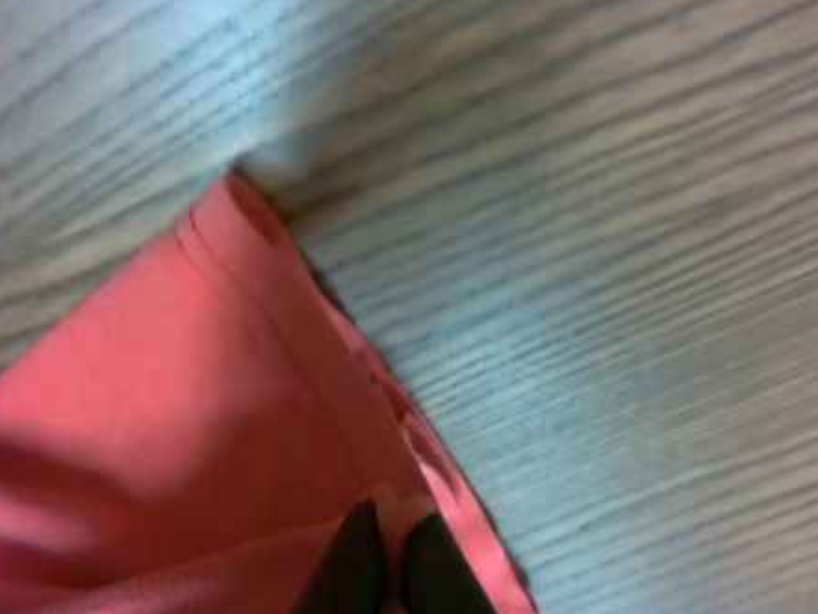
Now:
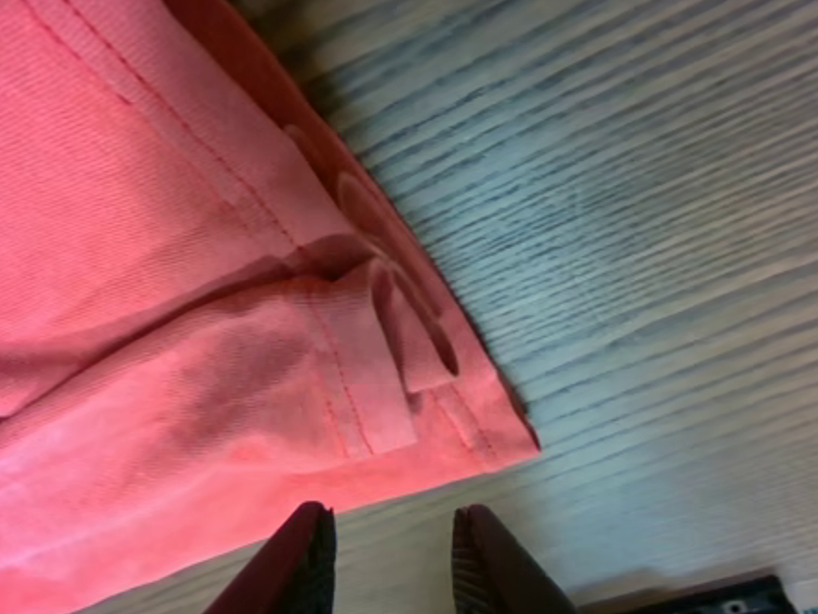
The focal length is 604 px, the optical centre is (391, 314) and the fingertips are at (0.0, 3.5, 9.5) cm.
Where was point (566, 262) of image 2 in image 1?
[549, 465]
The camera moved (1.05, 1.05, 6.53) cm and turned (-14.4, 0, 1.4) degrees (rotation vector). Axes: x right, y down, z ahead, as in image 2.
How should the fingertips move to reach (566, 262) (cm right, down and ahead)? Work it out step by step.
Match in image 1: (549, 465)
Lens distortion: small
Without the rotation = (549, 465) rotated by (14.4, 0, -1.4) degrees = (546, 306)
Shift in y = 306 - 262 = 44 px
Pixels from centre = 306 - 314 = -8 px
Depth = (focal length * move down - pixels from centre * move ahead) / shift = (604 * 1.05 - (-8) * 6.53) / 44 = (634.2 - (-52.24)) / 44 = 686.44 / 44 = 15.6 cm
Right of the camera = (x - centre x) * depth / focal length = (566 - 391) * 15.6 / 604 = 4.5 cm
Down from the camera = (y - centre y) * depth / focal length = (262 - 314) * 15.6 / 604 = -1.3 cm
From the fingertips = (right, down, depth) - fingertips = (4.5, -1.3, 15.6) - (0.0, 3.5, 9.5) = (4.5, -4.8, 6.1) cm
Between the fingers? no
